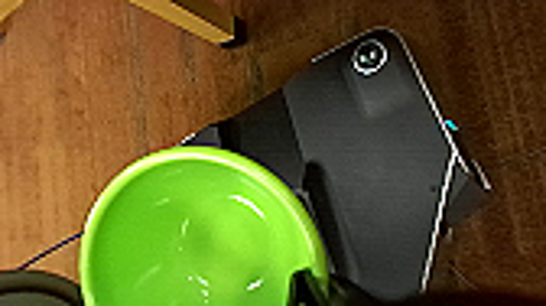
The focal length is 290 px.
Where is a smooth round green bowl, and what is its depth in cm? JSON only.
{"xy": [199, 239], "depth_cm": 16.4}
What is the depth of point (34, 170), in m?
1.739
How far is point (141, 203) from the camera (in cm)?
15.4
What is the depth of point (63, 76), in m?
1.560
